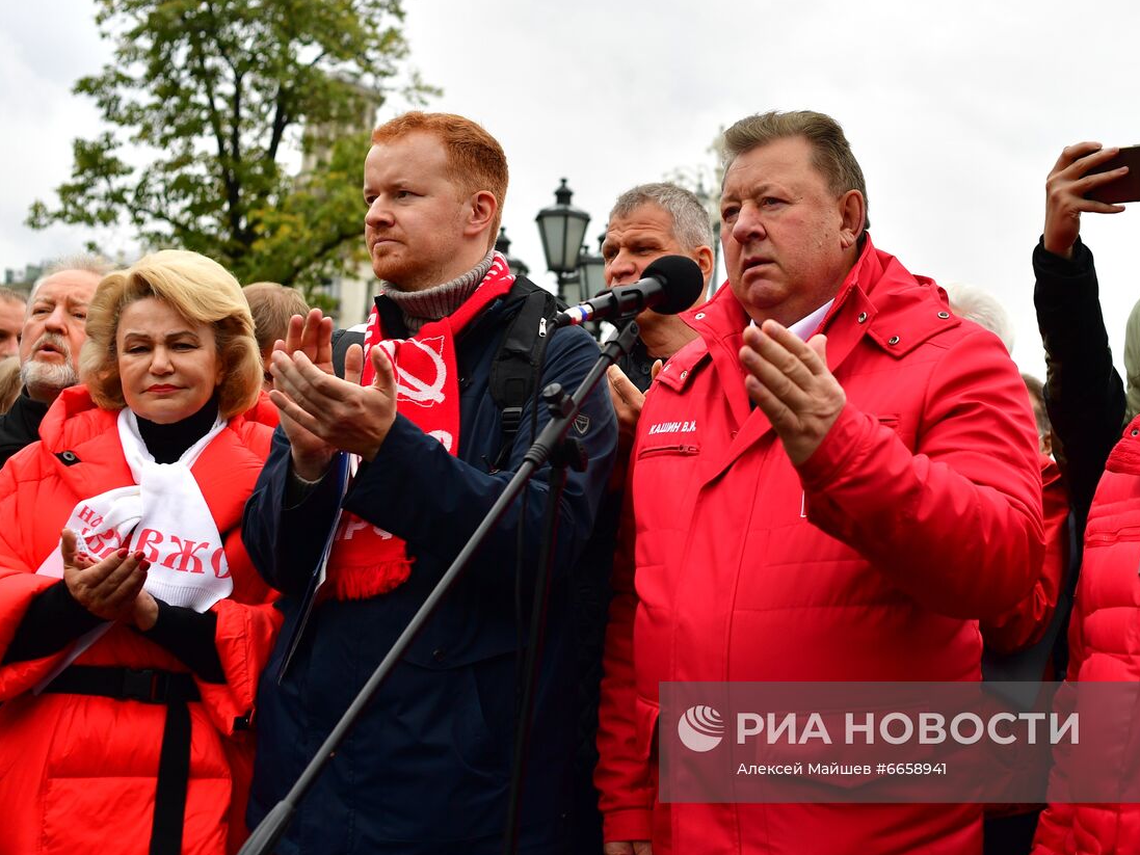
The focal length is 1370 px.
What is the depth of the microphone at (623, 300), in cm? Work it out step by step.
Opposite edges: (558, 327), (686, 256)
Real size parallel to the image plane ~ 32.9 cm
Size in pixels = sqrt((686 - 558)**2 + (327 - 256)**2) = 146 px
Depth = focal length * real size / size in pixels = 1370 * 32.9 / 146 = 308.7 cm
